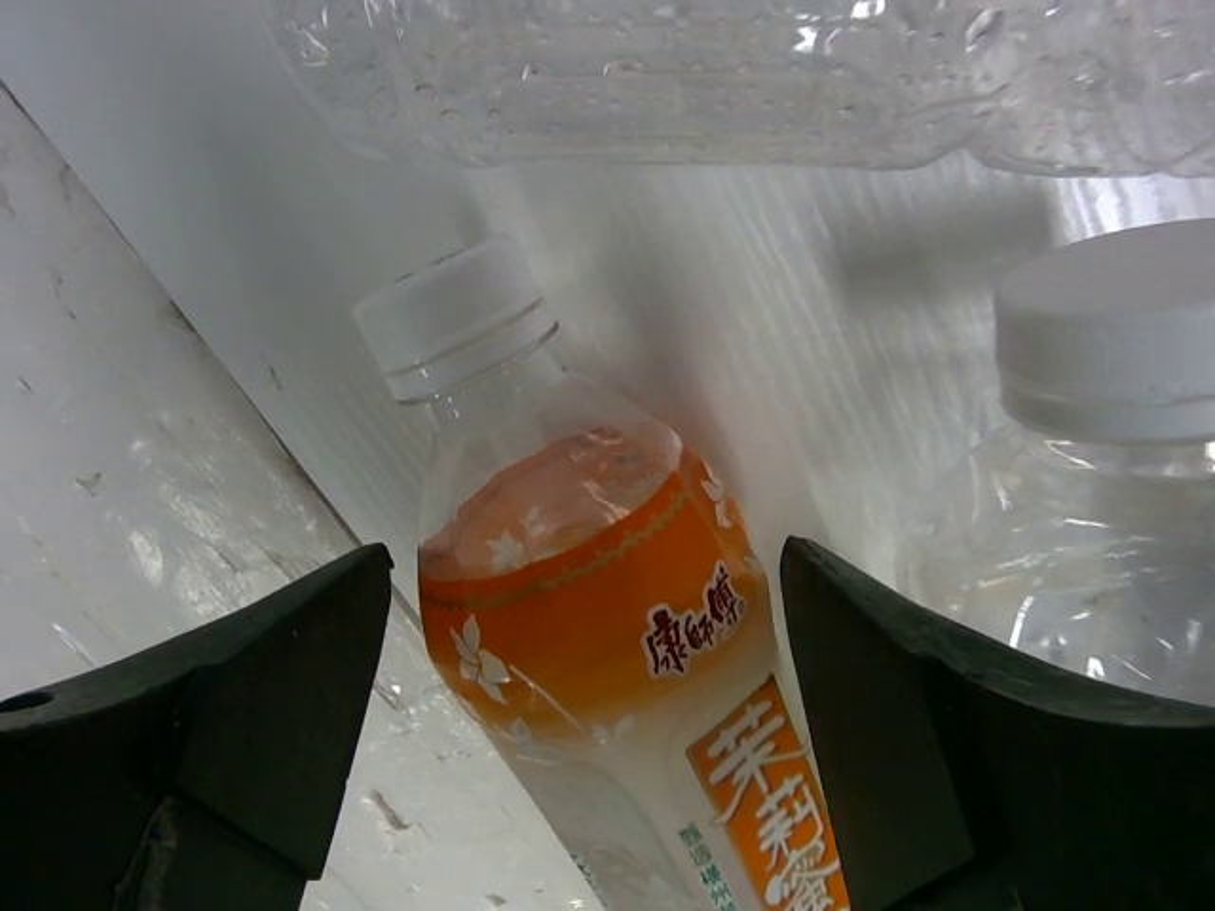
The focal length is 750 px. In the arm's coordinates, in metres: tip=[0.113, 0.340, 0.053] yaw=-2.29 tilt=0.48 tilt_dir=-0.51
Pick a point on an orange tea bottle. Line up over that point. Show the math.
Orange tea bottle: at (593, 587)
Spot straight below the gripper: (584, 558)
Error right in the picture ≈ 0.005 m
Error up in the picture ≈ 0.012 m, after correcting for the viewing angle (in raw pixels, the point is below the landing spot)
Picture right, in the arm's axes = (cos(yaw), sin(yaw)) = (cos(-2.29), sin(-2.29)) = (-0.659, -0.752)
Picture up, in the arm's axes = (-sin(yaw), cos(yaw)) = (0.752, -0.659)
Move = error right * picture right + error up * picture up = 0.005 * (-0.659, -0.752) + 0.012 * (0.752, -0.659) = (0.006, -0.012) m
New position = tip + move = (0.113, 0.340) + (0.006, -0.012) = (0.119, 0.328) m
Length of the move = sqrt(0.006^2 + (-0.012)^2) = 0.013 m
Lined up already (within 0.02 m)? 0.013 < 0.02, so yes
